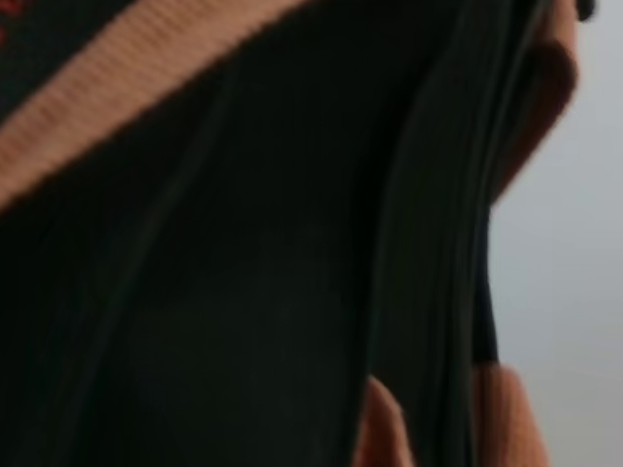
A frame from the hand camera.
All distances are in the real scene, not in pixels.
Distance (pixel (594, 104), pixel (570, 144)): 0.027 metres.
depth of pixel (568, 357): 0.543 metres.
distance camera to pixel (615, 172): 0.560 metres.
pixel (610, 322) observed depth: 0.539 metres.
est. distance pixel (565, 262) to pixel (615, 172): 0.058 metres.
